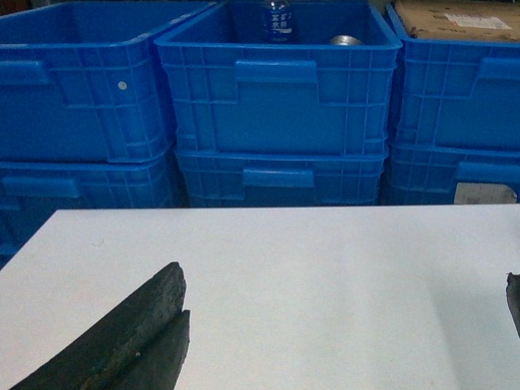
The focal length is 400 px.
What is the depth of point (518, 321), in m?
0.10
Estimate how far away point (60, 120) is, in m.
0.52
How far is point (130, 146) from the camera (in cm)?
53.5
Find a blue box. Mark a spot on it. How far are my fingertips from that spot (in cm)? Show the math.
Where the fingertips would meet: pixel (352, 268), depth ≈ 10.0 cm
Blue box: pixel (304, 97), depth ≈ 53.4 cm
Ahead = object depth - fingertip depth = 53.4 - 10.0 = 43.4 cm
Right of the fingertips ≈ -2.6 cm
Down from the fingertips ≈ -12.9 cm
Total distance = √(ahead² + right² + down²) = √(43.4² + (-2.6)² + (-12.9)²) = 45.4 cm
